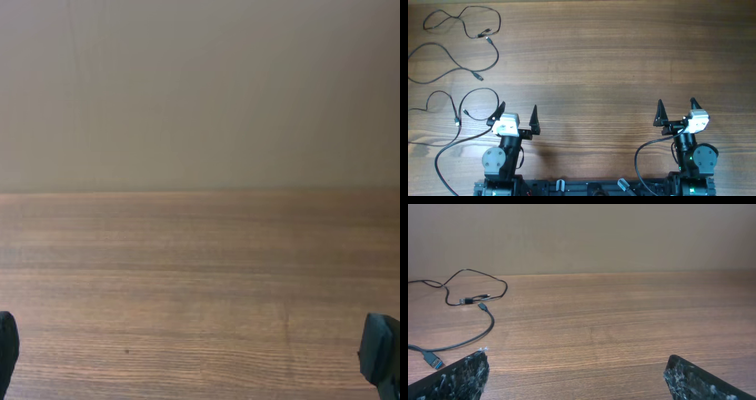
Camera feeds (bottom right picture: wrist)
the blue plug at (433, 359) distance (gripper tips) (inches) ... 12.7
